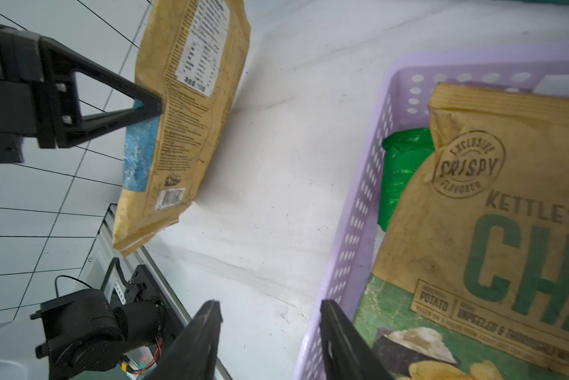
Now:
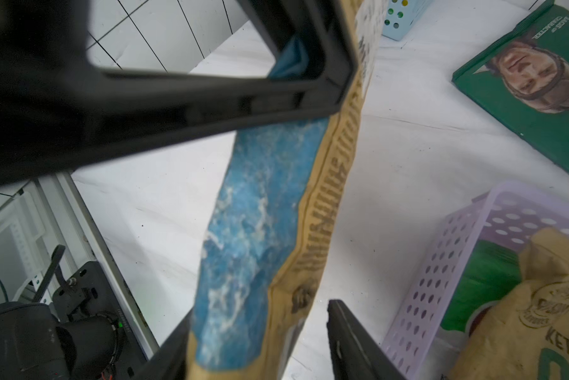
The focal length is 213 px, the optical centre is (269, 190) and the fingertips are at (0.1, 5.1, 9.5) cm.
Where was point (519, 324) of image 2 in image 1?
[442, 198]
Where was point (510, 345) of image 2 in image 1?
[435, 222]
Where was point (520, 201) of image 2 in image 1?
[424, 71]
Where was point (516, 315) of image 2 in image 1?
[430, 189]
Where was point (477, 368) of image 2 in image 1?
[391, 252]
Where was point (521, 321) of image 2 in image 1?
[443, 194]
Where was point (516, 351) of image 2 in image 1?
[444, 226]
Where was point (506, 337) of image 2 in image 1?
[426, 215]
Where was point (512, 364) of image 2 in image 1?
[440, 241]
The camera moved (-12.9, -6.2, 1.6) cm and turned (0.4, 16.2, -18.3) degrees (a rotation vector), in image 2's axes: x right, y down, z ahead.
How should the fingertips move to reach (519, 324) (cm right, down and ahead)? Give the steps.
In image 1: (442, 198)
Lens distortion: small
With the camera's turn undone = (442, 198) rotated by (-0.4, -16.2, 18.3) degrees = (351, 235)
Shift in x = 351 - 519 = -168 px
Pixels from centre = 351 - 269 = 82 px
Depth = (focal length * move right - pixels from centre * move ahead) / shift = (213 * (-12.9) - 82 * 1.6) / (-168) = (-2747.7 - 131.2) / (-168) = -2878.9 / (-168) = 17.1 cm
Right of the camera: about 20.1 cm
Down from the camera: about 10.0 cm
From the fingertips = (right, down, depth) - fingertips = (20.1, 10.0, 17.1) - (0.1, 5.1, 9.5) = (20.0, 4.9, 7.6) cm
Between the fingers? no
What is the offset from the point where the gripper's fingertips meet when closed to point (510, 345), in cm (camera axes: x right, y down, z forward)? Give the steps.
In image 1: (435, 222)
Lens distortion: small
With the camera's turn undone = (435, 222) rotated by (-0.4, -16.2, 18.3) degrees = (340, 253)
Shift in x = 340 - 510 = -170 px
Pixels from centre = 340 - 269 = 71 px
Depth = (focal length * move right - pixels from centre * move ahead) / shift = (213 * (-12.9) - 71 * 1.6) / (-170) = (-2747.7 - 113.6) / (-170) = -2861.3 / (-170) = 16.8 cm
Right of the camera: about 19.1 cm
Down from the camera: about 11.4 cm
From the fingertips = (right, down, depth) - fingertips = (19.1, 11.4, 16.8) - (0.1, 5.1, 9.5) = (19.0, 6.3, 7.3) cm
Between the fingers? no
